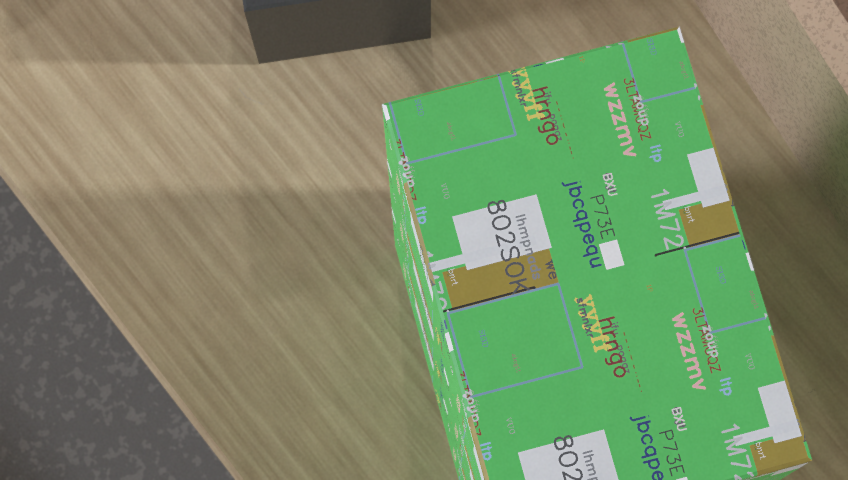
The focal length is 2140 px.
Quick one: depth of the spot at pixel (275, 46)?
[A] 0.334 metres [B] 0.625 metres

[B]

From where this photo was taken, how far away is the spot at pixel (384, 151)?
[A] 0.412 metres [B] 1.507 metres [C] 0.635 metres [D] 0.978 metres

[C]

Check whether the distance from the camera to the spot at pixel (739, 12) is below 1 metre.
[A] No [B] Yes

[B]

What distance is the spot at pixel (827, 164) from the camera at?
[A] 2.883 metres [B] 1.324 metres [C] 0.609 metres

[C]

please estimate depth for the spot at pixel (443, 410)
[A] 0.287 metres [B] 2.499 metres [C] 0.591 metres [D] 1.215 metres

[C]

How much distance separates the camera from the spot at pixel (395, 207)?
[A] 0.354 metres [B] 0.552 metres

[B]

